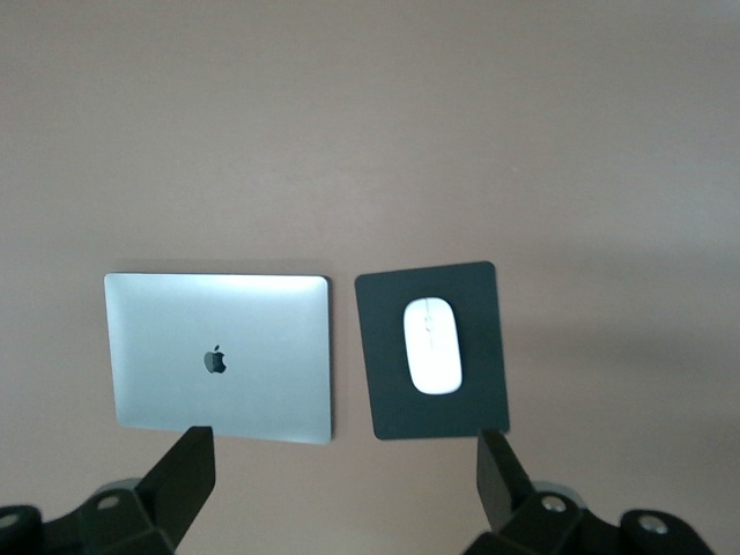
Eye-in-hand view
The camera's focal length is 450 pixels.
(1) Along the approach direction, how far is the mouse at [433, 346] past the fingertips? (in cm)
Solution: approximately 34.4 cm
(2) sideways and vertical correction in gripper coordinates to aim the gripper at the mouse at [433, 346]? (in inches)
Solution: right by 3.0 in, down by 1.6 in
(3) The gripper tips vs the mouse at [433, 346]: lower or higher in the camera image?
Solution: lower
